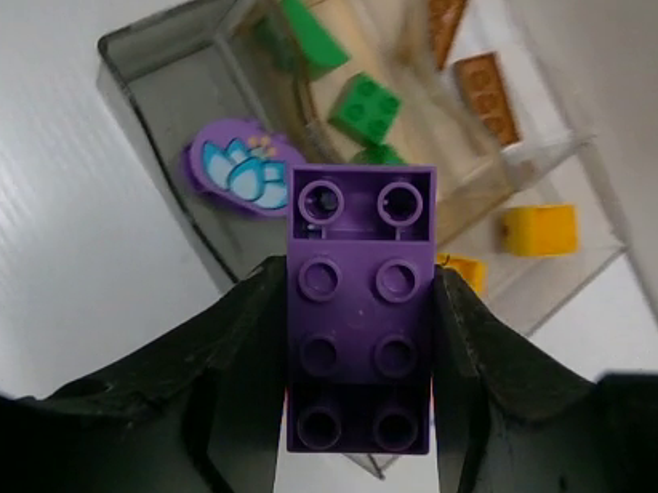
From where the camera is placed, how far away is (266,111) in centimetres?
35.0

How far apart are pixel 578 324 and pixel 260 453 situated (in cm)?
39.4

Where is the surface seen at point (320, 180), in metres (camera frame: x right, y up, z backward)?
(-0.001, 0.014, -0.132)

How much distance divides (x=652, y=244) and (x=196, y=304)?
32.9 centimetres

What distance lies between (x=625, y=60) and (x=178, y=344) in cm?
37.7

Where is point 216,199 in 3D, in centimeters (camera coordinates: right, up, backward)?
(-5.6, 2.4, -32.3)

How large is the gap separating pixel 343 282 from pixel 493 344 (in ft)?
0.15

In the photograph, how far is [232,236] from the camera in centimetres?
33.8

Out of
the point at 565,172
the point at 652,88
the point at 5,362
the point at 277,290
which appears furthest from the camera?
the point at 565,172

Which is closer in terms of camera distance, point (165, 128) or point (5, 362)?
point (5, 362)

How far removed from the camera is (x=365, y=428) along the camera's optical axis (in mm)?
135

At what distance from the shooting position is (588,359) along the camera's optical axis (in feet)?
1.50

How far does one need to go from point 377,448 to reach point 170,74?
0.850 feet

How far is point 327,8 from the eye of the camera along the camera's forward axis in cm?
37.2

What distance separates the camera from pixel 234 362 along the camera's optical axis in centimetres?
9.2

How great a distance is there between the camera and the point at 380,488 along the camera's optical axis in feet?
1.26

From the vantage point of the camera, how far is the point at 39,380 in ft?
1.02

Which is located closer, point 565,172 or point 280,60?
point 280,60

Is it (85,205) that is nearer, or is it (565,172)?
(85,205)

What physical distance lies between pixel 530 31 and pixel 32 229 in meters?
0.34

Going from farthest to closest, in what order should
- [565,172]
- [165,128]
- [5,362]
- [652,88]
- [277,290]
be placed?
[565,172], [652,88], [165,128], [5,362], [277,290]

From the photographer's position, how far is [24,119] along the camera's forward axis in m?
0.31

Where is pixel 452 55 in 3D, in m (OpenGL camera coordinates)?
(0.082, 0.128, -0.409)
